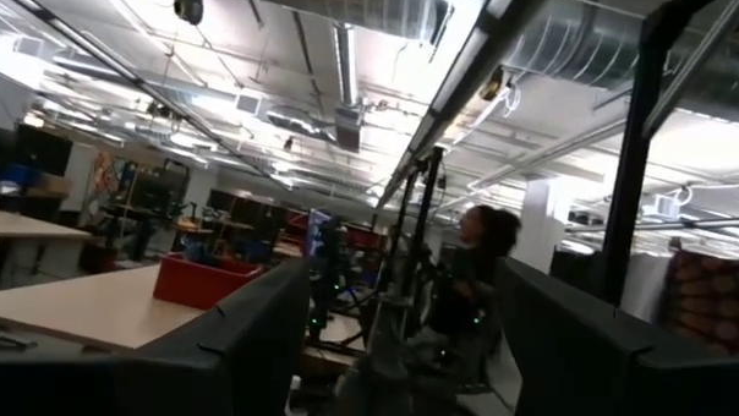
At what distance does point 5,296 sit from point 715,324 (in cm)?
331.7

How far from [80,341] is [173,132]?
4829 mm

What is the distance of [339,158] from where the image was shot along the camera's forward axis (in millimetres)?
5743

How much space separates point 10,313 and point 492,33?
84.56 inches

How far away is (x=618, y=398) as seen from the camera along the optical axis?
6.1 cm

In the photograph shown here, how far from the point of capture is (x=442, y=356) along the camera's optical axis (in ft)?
6.258

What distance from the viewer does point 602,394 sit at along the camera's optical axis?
6.4 cm

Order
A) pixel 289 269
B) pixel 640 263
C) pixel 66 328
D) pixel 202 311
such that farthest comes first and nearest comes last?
1. pixel 640 263
2. pixel 202 311
3. pixel 66 328
4. pixel 289 269

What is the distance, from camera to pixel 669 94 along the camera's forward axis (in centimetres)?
67.5

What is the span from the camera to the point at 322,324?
6.362ft

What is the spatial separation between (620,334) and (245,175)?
598.5cm

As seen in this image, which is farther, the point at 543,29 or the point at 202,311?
the point at 543,29

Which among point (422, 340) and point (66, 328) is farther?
point (422, 340)

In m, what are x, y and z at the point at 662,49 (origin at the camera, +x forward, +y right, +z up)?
(0.727, 0.544, 0.295)

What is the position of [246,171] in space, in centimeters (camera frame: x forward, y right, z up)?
(574.9, -178.4, 52.4)

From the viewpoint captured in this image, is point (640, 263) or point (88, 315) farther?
point (640, 263)

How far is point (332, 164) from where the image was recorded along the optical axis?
5.728 m

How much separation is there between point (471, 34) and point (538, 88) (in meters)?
1.903

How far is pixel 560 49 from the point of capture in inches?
92.90

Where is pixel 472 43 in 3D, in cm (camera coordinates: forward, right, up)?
(192.6, 50.4, 80.3)

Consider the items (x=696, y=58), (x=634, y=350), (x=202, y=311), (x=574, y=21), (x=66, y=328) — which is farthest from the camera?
(x=574, y=21)

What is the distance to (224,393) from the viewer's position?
5.6 cm

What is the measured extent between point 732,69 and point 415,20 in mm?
1819
